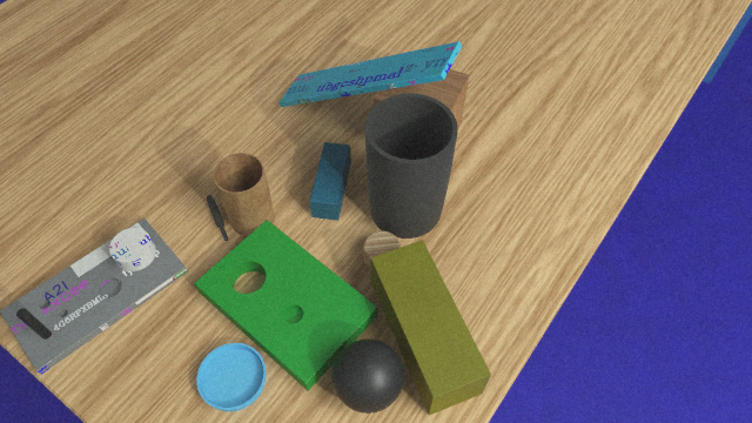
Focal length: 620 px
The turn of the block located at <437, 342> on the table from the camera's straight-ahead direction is 21°.
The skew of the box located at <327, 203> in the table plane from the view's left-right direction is 82°.
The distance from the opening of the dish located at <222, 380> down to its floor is 0.3 inches.
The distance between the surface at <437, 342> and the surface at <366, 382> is 2.4 inches.
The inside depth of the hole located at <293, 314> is 0.2 inches.
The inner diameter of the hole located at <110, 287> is 0.8 inches.
